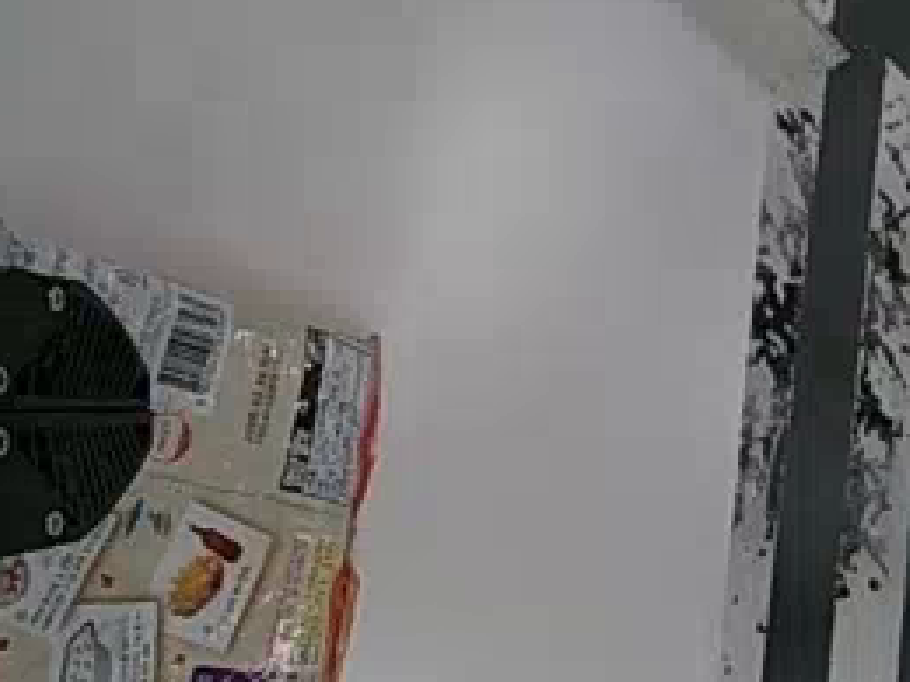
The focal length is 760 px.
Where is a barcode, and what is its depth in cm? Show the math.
Pixel: (190, 354)
Edges: (182, 390), (205, 302)
Size in the image = √((205 - 182)² + (390 - 302)²) = 91 px
Actual size ≈ 3.0 cm
Distance = focal length · actual size / size in the image = 760 · 3.0 / 91 = 25.1 cm
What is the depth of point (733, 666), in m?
1.759
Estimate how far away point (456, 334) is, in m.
0.357
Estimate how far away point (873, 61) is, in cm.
224.7
